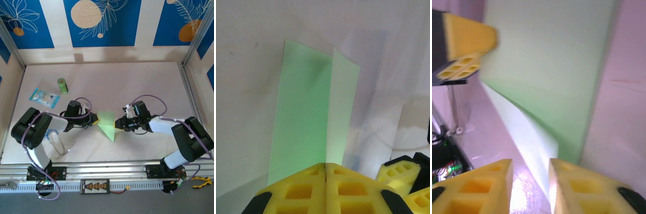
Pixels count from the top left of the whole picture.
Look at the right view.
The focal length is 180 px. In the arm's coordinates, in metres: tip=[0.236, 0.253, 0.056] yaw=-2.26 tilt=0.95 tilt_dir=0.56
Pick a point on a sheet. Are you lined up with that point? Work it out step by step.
Sheet: pixel (552, 60)
Going straight down, the gripper lands at: (586, 145)
Offset right in the image ≈ -0.032 m
Offset up in the image ≈ 0.055 m
Image right, in the arm's axes = (cos(yaw), sin(yaw)) = (cos(-2.26), sin(-2.26)) = (-0.636, -0.772)
Image up, in the arm's axes = (-sin(yaw), cos(yaw)) = (0.772, -0.636)
Move = offset right × image right + offset up × image up = -0.032 × (-0.636, -0.772) + 0.055 × (0.772, -0.636) = (0.063, -0.010) m
Goal = tip + move = (0.236, 0.253) + (0.063, -0.010) = (0.299, 0.243) m
Length of the move = √(0.063² + (-0.010)²) = 0.064 m
Lined up (within 0.02 m)? 0.064 ≥ 0.02, so no
